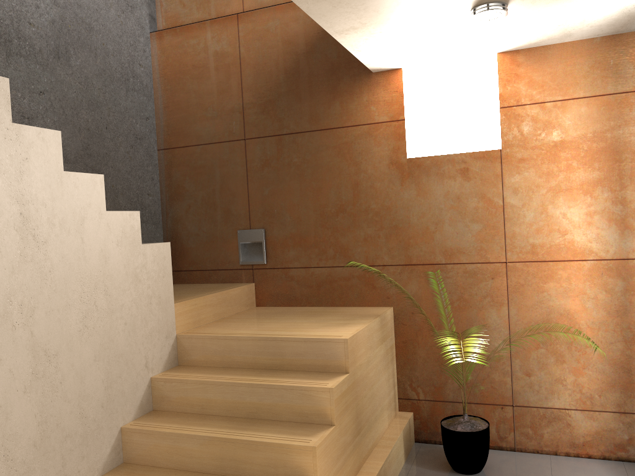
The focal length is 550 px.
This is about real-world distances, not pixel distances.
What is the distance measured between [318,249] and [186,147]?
4.41ft

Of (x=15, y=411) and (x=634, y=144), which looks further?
(x=634, y=144)

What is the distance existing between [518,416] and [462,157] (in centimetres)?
169

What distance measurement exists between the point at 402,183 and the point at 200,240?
64.5 inches

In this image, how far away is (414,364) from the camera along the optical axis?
3.72 metres

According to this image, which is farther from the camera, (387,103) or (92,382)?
(387,103)

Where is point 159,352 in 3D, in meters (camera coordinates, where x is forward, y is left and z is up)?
(3.05, 0.88, -0.63)

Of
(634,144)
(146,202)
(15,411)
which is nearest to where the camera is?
(15,411)

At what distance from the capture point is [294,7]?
12.8 feet

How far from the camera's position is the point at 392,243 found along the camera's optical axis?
3.73 meters

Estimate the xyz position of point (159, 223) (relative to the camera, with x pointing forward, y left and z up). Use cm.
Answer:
(437, 126, 12)

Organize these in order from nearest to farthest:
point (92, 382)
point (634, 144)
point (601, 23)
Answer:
point (92, 382) < point (601, 23) < point (634, 144)

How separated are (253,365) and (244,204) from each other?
1.47 meters

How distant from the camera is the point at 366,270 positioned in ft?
12.5

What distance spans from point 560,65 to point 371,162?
4.26 ft

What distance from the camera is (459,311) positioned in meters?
3.59

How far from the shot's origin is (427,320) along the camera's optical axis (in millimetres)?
3672

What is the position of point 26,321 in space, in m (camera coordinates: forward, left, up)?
(2.26, 1.20, -0.35)

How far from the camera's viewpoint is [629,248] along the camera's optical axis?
3.22 metres

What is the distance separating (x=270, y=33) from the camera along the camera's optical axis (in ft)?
13.1

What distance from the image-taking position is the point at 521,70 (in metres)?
3.39

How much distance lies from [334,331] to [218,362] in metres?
0.68

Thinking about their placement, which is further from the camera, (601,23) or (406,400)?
(406,400)
